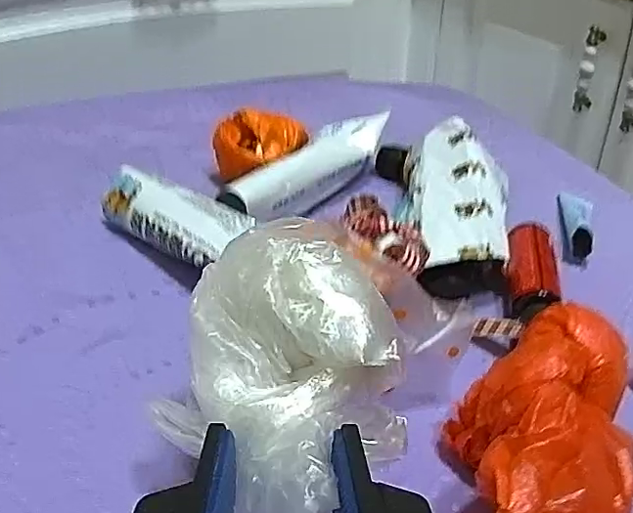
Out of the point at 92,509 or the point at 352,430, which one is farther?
the point at 92,509

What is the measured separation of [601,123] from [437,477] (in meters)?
0.688

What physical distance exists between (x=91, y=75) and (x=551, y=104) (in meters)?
0.623

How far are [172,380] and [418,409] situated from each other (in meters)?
0.086

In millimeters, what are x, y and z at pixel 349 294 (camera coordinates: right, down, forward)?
(8, 9, 138)

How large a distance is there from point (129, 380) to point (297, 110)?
0.288 m

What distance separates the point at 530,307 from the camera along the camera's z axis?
234 millimetres

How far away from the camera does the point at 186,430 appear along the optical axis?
0.498ft

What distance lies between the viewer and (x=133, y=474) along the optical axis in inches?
6.66

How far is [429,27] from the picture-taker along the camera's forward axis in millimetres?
946

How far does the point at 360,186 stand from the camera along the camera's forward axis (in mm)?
341

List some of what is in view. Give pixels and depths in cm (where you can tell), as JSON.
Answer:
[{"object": "clear bag", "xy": [284, 350]}, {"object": "crumpled bag", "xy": [553, 448], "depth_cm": 14.3}]

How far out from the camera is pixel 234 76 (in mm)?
848

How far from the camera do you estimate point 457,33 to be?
2.960 ft

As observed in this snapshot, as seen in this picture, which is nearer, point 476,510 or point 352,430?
point 352,430

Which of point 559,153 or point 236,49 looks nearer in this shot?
point 559,153

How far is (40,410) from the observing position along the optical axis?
0.609 ft

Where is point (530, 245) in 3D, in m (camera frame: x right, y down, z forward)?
(0.096, -0.006, 0.260)
